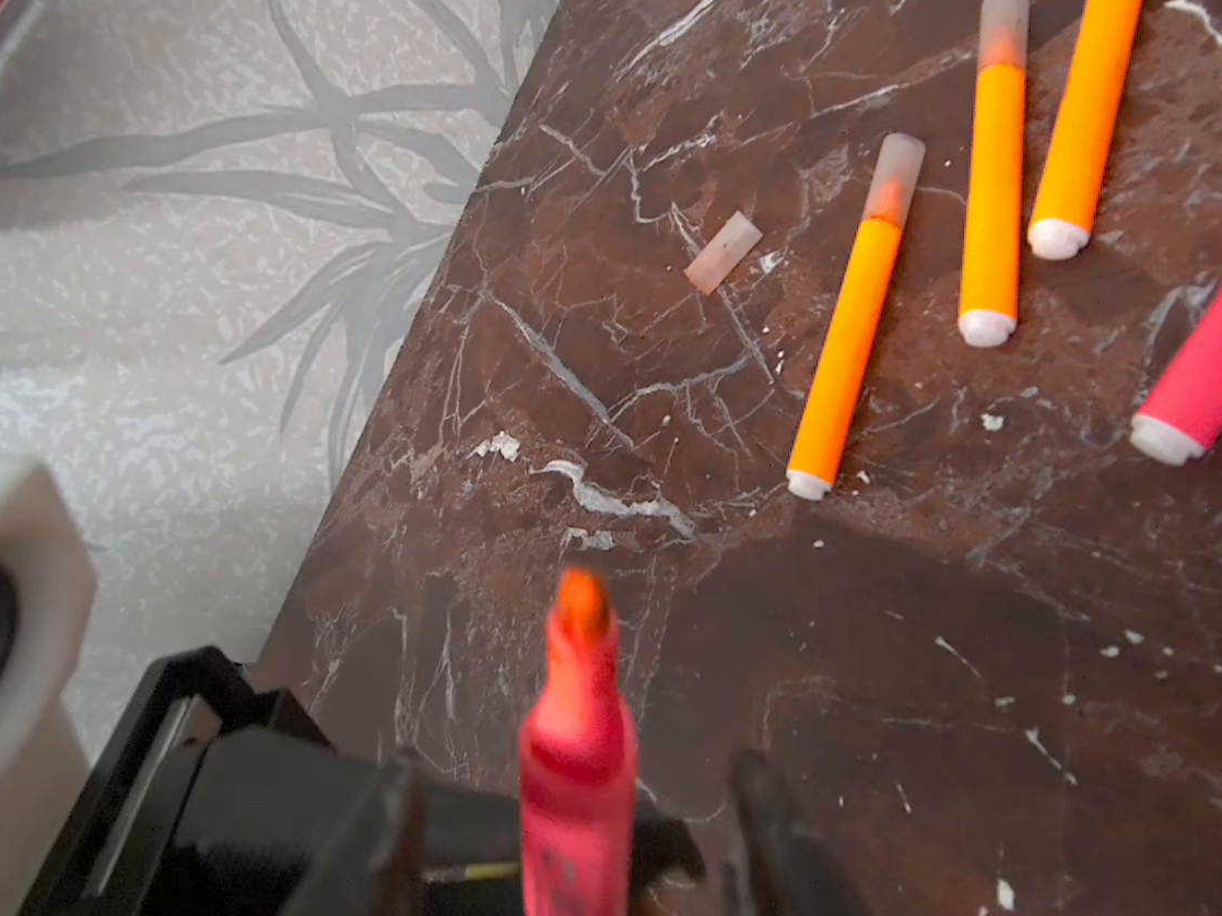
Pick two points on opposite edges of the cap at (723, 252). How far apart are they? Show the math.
Actual size ≈ 3.6 cm
Edge pixels: (695, 285), (751, 221)
Size in the image = √((751 - 695)² + (285 - 221)²) = 85 px
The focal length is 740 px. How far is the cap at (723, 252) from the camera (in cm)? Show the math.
Distance from the camera = focal length · actual size / size in the image = 740 · 3.6 / 85 = 31.3 cm
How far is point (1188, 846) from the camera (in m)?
0.154
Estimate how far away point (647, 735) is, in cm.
26.9
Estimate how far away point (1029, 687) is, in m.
0.187
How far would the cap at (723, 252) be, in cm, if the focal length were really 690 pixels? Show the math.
Distance from the camera = focal length · actual size / size in the image = 690 · 3.6 / 85 = 29.2 cm
